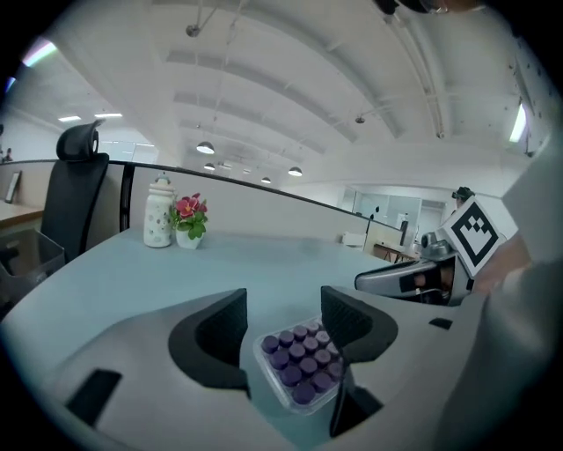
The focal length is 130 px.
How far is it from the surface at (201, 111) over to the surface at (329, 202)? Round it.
About 5.10 m
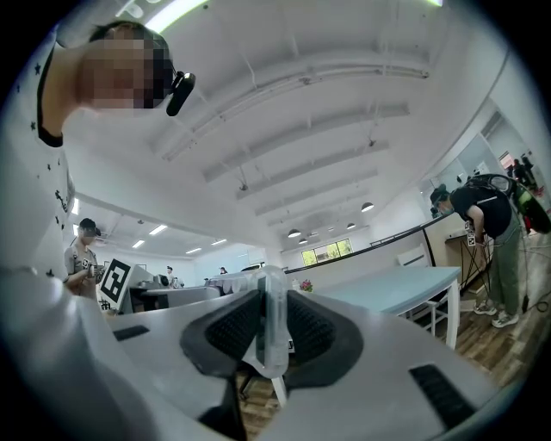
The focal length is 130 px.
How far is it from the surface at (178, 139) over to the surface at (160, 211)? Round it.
About 1.26 m
